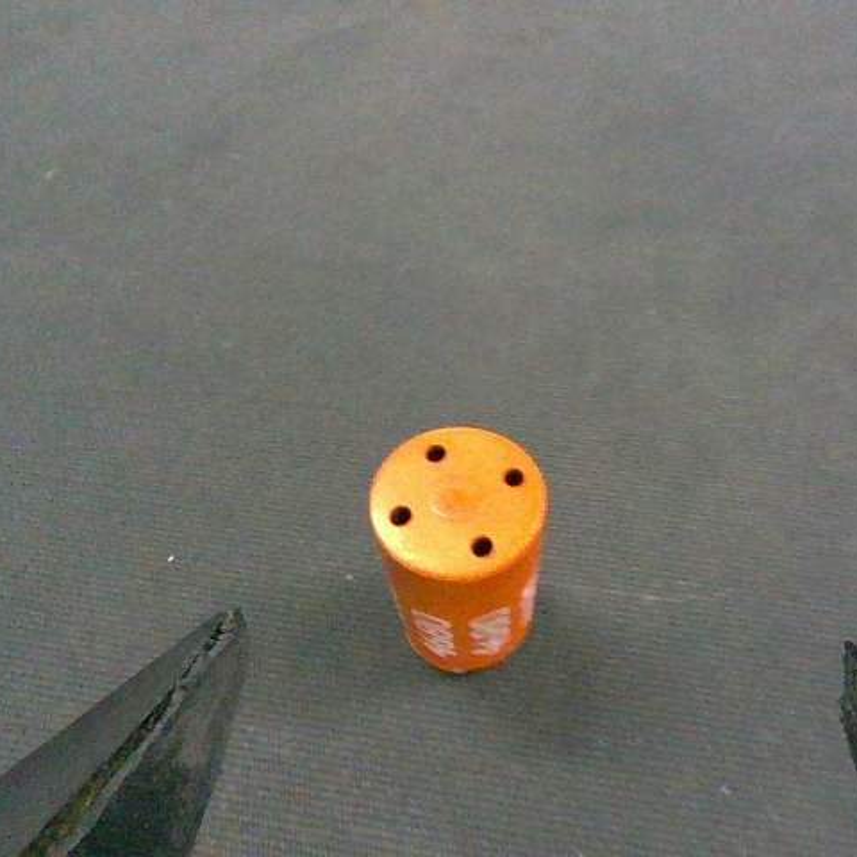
- how far to the orange cap seen at x=459, y=545 from the fingertips
Use millimetres. No need to be exact.
- 74 millimetres
